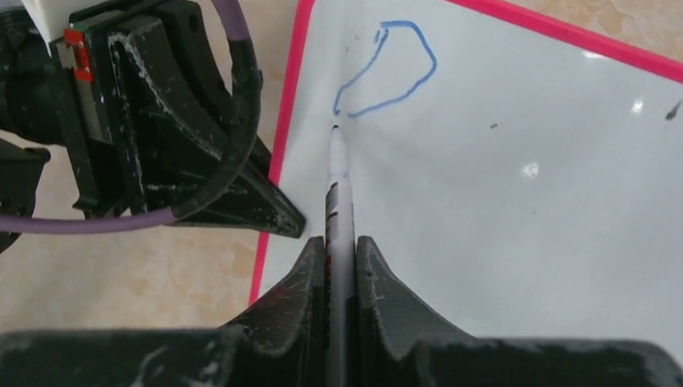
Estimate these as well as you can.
[INFO] pixel (334, 196) depth value: 154 millimetres.
[INFO] Distance (pixel (608, 111), pixel (272, 73)): 306 millimetres.
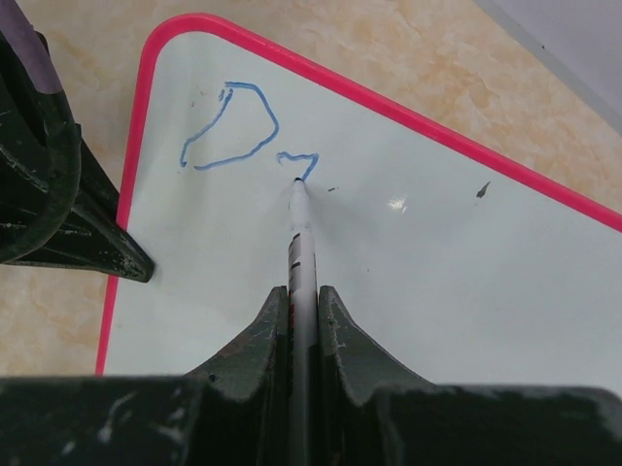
[INFO] pixel (621, 143) depth value: 454 millimetres.
[INFO] Distance (pixel (130, 252), pixel (348, 269)): 109 millimetres.
